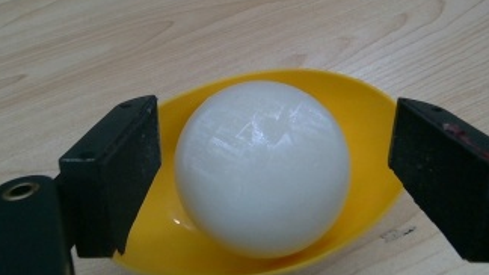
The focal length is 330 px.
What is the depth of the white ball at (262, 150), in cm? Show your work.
Real span ≈ 6.3 cm
Edges: (262, 82), (262, 257)
Span in pixels = 257 − 82 = 175 px
Distance = focal length × real span ÷ span in pixels = 330 × 6.3 ÷ 175 = 11.9 cm
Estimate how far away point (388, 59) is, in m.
0.21
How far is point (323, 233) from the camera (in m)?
0.12
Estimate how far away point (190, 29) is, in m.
0.22
